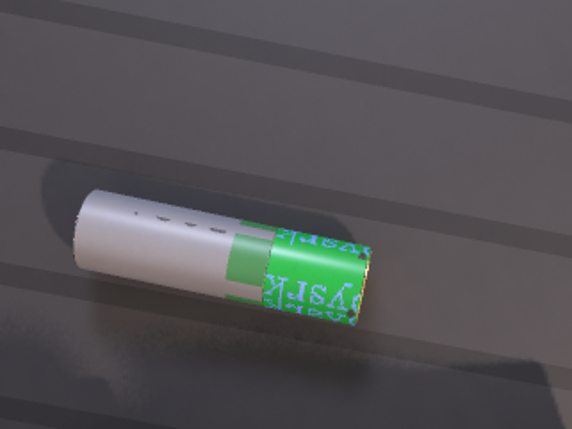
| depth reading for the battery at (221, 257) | 0.142 metres. |
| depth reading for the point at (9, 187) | 0.162 metres. |
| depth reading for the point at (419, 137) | 0.155 metres. |
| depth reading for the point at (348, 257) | 0.142 metres. |
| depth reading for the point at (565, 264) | 0.150 metres. |
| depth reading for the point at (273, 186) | 0.157 metres. |
